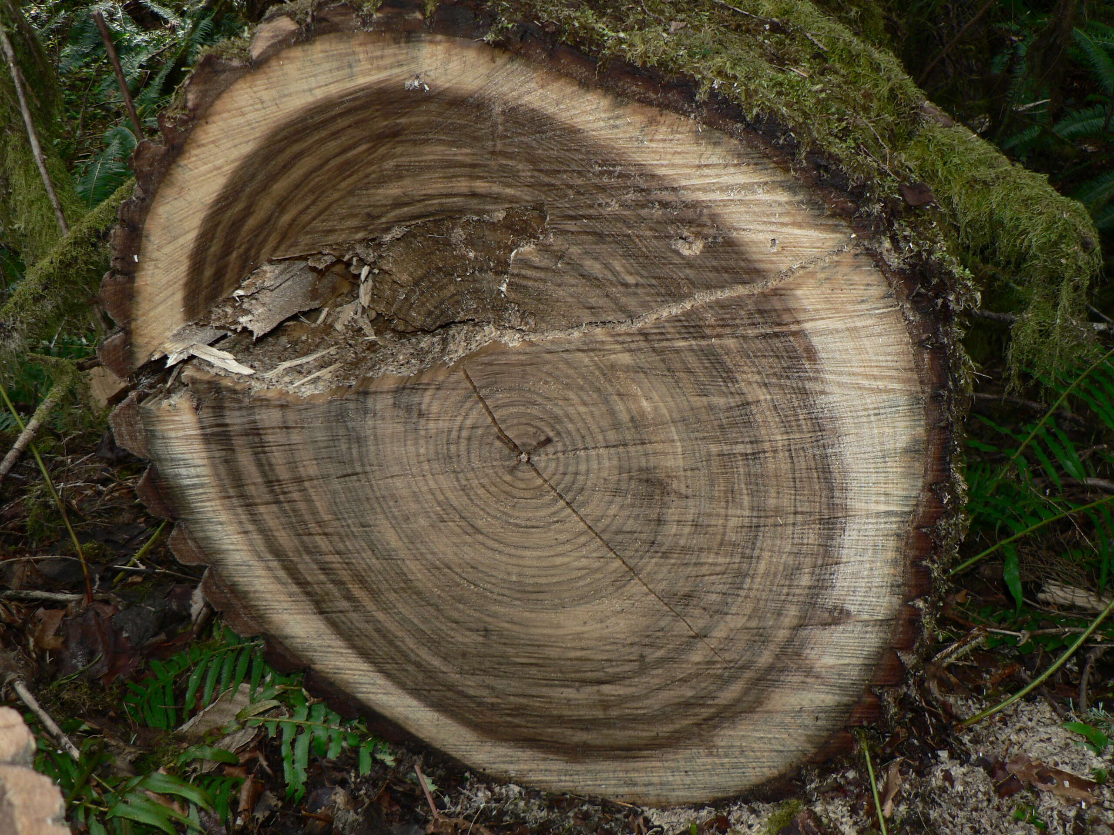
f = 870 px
Teleop here, how wide is the thin branch at (118, 74) so I can set the jaws in centimetres? Reply in plain English. For the thin branch at (118, 74), the width is 0.6 centimeters.
Can you estimate how long the wood chip at (297, 362) is in centimetres? Reply in plain English. Measured end to end, the wood chip at (297, 362) is approximately 4.9 centimeters.
Which object lies further away from the lens, the green fern at (107, 167) or the thin branch at (118, 74)? Reply in plain English. Of the green fern at (107, 167) and the thin branch at (118, 74), the camera is farther from the green fern.
If I drew a straight line from the wood chip at (297, 362) to the thin branch at (118, 74), how long would it be in centimetres? Reply in plain English. The distance separating the wood chip at (297, 362) and the thin branch at (118, 74) is roughly 39.9 centimeters.
Report the point-to-point distance between the dried brown leaf at (1051, 779) and the green fern at (107, 167). Use centimetres. Reply in plain English. The Euclidean distance from the dried brown leaf at (1051, 779) to the green fern at (107, 167) measures 104.2 centimeters.
